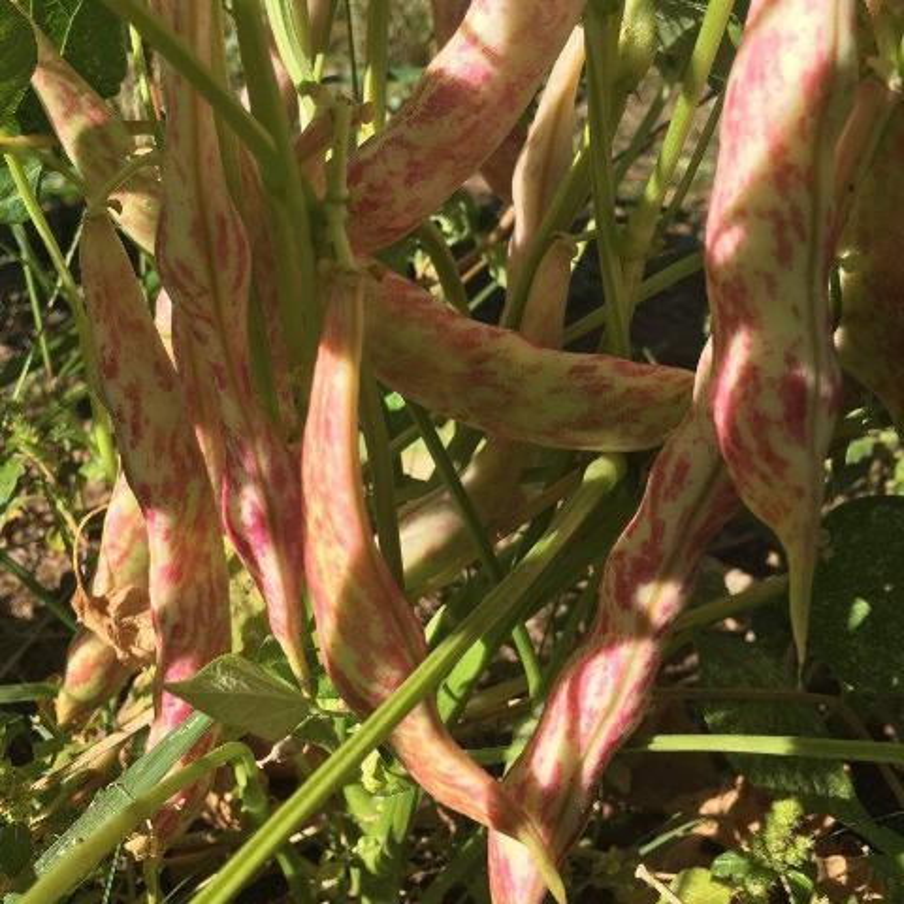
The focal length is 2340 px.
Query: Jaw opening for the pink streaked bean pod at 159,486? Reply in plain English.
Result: The width across the pink streaked bean pod at 159,486 works out to 16 millimetres.
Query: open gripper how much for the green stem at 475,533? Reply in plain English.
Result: The green stem at 475,533 is approximately 3 millimetres in width.
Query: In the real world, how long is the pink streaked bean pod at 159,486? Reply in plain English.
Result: Based on the photo, the length of the pink streaked bean pod at 159,486 is estimated at 131 millimetres.
